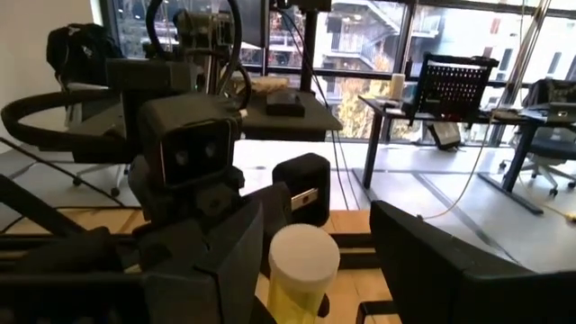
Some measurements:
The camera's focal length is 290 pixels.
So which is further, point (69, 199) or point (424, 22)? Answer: Probably point (424, 22).
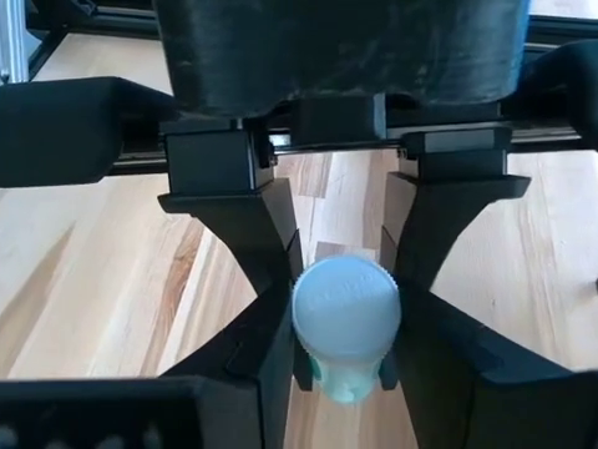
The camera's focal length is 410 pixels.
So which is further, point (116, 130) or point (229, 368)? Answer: Probably point (116, 130).
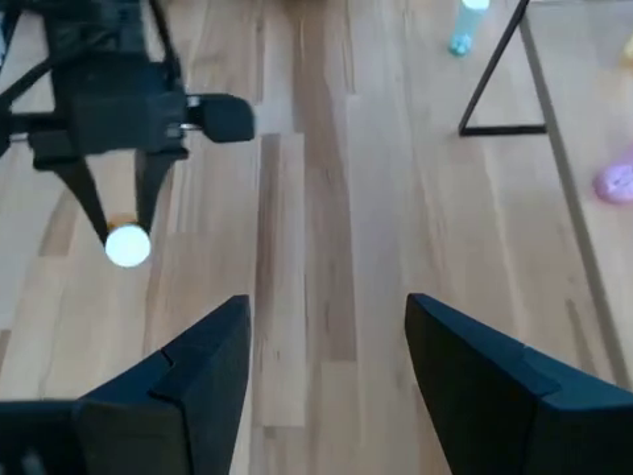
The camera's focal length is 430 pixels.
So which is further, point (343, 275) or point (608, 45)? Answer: Probably point (343, 275).
